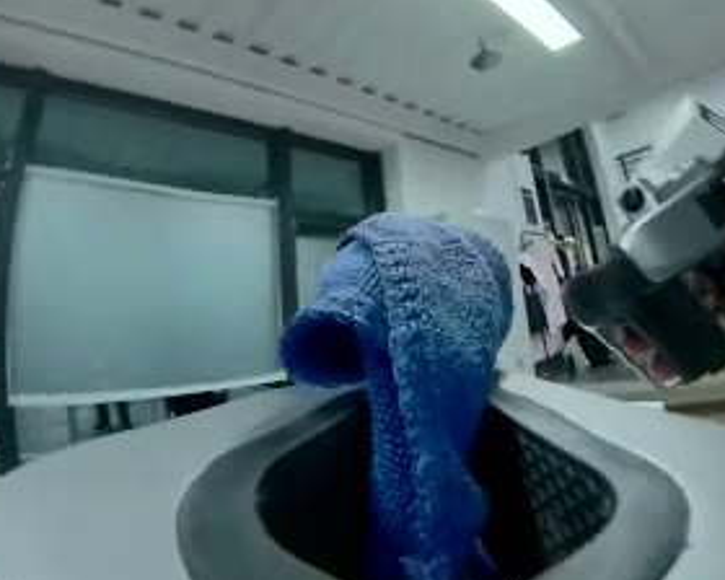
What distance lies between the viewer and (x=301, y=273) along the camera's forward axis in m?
3.044

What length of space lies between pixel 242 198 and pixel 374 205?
4.071 ft

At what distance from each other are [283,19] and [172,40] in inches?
28.60

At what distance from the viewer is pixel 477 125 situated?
12.296 feet

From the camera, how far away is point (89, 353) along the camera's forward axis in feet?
7.128

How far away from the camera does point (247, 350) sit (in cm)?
279.0

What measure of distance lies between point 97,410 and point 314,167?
7.838 ft

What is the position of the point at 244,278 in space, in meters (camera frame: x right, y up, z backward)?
(-0.834, 0.065, -2.810)

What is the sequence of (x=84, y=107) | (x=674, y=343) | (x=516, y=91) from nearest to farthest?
(x=674, y=343) → (x=84, y=107) → (x=516, y=91)

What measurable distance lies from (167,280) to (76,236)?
61.3 centimetres

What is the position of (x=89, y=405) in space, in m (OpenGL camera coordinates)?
(-1.585, -0.735, -2.174)

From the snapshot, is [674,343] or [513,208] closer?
[674,343]

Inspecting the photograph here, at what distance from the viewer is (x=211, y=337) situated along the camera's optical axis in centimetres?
264.5

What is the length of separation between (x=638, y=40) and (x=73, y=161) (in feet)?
13.814

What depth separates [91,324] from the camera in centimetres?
219.6

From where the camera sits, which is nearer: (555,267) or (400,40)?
(400,40)

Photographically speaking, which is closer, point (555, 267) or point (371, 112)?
point (371, 112)

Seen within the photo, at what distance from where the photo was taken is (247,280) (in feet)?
9.239

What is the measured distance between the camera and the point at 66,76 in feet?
6.539

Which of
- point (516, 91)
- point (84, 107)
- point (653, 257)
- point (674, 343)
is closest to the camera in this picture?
point (653, 257)

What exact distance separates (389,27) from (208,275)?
6.807ft

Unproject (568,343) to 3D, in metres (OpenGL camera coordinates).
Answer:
(2.300, -0.697, -4.177)

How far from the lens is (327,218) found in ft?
10.441
